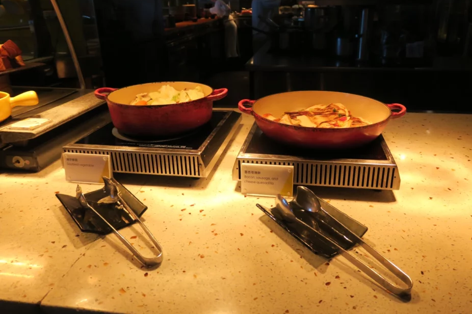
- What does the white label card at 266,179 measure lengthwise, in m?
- roughly 0.107 m
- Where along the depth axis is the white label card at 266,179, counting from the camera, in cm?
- roughly 99.5 cm
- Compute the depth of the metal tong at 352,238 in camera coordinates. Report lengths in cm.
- roughly 85.0 cm
